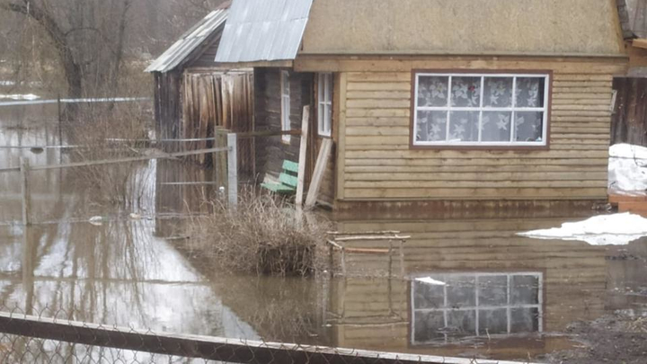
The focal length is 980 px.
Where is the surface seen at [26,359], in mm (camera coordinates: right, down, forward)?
(-2380, 1419, 7832)

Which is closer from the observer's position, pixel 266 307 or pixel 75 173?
pixel 266 307

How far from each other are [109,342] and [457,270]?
791cm

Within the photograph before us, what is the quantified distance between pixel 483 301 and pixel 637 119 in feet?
50.7

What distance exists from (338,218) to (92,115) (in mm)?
7105

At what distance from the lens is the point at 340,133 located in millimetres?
16609

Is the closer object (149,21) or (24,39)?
(24,39)

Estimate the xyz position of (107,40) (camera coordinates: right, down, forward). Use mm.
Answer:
(-8113, -5296, 36688)

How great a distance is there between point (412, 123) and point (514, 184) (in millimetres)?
2147

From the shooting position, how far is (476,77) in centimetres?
1697

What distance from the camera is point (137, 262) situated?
1270 cm

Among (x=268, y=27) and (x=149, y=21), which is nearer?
(x=268, y=27)

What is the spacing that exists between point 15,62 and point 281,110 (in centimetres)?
1535

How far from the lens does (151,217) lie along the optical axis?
1658 centimetres

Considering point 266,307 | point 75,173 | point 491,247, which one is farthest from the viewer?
point 75,173

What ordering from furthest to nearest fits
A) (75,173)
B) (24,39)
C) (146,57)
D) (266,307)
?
(146,57) → (24,39) → (75,173) → (266,307)

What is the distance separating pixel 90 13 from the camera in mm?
37031

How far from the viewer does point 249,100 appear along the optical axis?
77.6 ft

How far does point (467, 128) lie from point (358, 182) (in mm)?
2173

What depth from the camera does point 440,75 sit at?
16.8 metres

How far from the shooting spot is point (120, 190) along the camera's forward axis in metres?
17.4

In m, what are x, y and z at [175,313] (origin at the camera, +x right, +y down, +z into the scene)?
(-1.51, 1.34, 9.98)

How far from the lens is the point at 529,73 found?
17.0 metres
